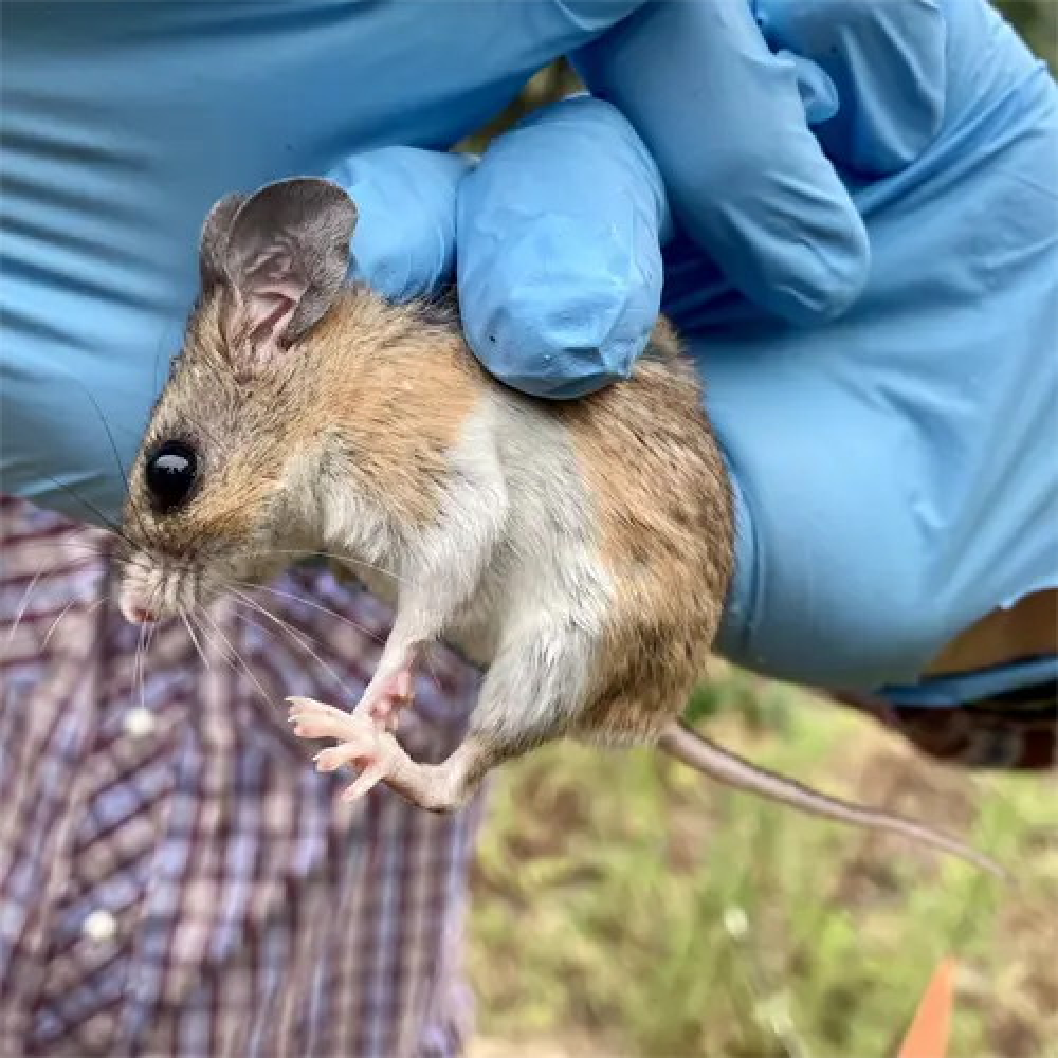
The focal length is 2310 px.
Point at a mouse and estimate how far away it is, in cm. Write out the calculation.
Location: (445, 513)
Opposite edges: (185, 335), (1004, 874)
Size in the image = √((1004 − 185)² + (874 − 335)²) = 980 px
Real size ≈ 9.3 cm
Depth = focal length × real size / size in the image = 2310 × 9.3 / 980 = 21.9 cm
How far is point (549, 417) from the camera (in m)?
0.220
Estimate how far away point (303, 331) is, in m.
0.221
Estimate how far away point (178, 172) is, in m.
0.224
